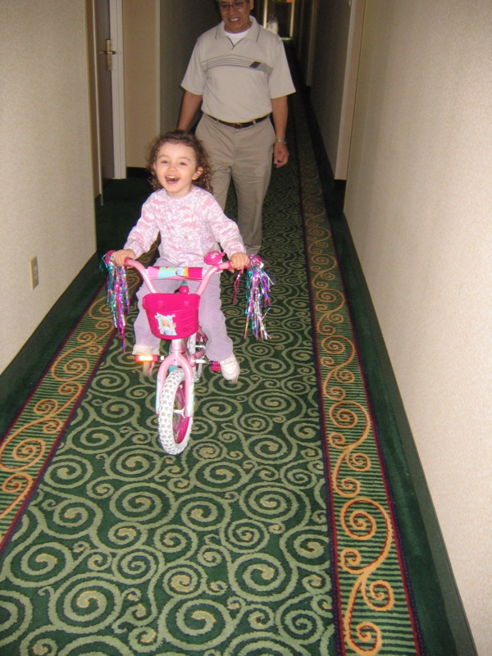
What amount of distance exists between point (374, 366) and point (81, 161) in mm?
2265

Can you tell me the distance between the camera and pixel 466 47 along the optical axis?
7.27 ft

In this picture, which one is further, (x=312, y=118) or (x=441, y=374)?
(x=312, y=118)

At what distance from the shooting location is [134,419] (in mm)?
2932

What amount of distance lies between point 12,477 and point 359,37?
4.89 meters

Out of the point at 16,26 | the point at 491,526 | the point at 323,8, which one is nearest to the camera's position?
the point at 491,526

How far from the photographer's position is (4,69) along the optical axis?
9.00 ft

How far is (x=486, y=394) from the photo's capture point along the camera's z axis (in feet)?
5.92

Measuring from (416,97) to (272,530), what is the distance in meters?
2.07

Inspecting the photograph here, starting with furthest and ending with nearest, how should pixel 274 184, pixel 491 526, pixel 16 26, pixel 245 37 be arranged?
1. pixel 274 184
2. pixel 245 37
3. pixel 16 26
4. pixel 491 526

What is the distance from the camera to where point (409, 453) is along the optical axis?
8.75 ft

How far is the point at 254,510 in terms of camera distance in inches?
95.9

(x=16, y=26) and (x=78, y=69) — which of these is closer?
(x=16, y=26)

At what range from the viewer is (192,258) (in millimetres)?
2863

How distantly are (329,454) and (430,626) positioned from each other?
0.88 m

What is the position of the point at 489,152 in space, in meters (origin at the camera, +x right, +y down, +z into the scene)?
(0.74, -0.54, 1.92)

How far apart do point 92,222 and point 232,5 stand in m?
1.68

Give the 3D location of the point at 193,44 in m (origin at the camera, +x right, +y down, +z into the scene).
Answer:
(-0.70, -3.73, 8.25)

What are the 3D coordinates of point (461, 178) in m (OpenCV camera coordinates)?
(0.75, -0.52, 2.18)

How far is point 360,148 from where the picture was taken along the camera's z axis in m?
4.75

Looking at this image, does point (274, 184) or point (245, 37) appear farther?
point (274, 184)

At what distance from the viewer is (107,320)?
3.80m

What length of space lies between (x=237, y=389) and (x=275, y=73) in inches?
78.5
